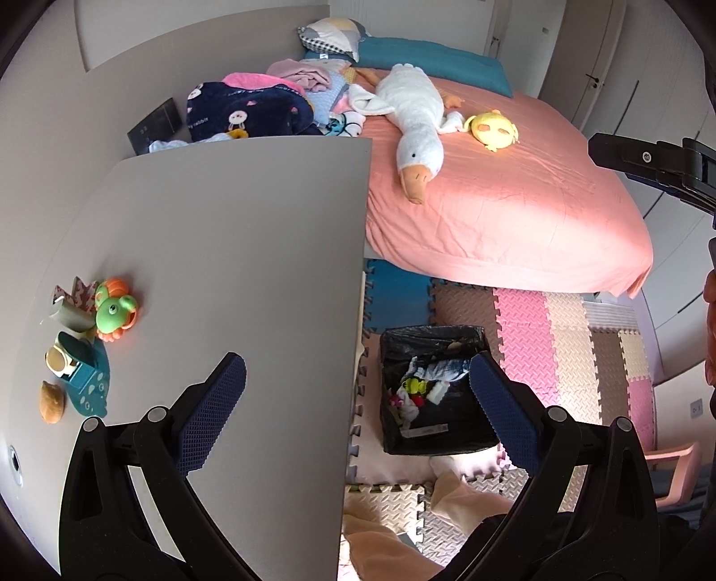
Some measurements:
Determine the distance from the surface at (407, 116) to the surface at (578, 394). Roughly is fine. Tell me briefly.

Close to 1.30 metres.

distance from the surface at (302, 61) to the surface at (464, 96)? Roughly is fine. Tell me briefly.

Straight line: 0.94 metres.

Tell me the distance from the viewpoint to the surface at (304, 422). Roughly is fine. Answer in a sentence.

I'd estimate 0.17 metres.

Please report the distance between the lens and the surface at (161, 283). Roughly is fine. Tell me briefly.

Close to 0.21 metres.

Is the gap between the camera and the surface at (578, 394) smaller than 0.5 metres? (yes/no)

no

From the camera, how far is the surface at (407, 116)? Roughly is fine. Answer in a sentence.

The depth is 0.79 metres.

